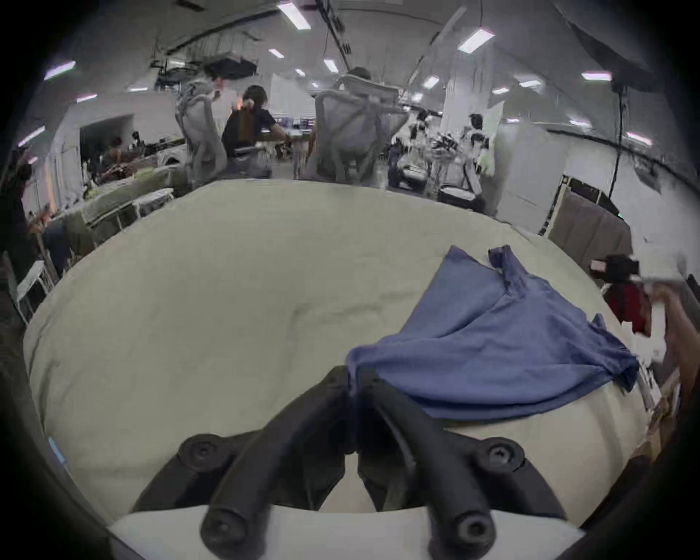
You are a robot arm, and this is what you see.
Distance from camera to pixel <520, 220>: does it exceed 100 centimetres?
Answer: yep
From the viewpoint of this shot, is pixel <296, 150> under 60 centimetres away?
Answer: nope
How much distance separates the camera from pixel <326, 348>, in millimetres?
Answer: 216 millimetres
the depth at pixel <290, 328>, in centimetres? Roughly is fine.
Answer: 23 centimetres
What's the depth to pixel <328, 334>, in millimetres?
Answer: 232 millimetres
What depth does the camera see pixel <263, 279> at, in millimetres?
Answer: 297 millimetres
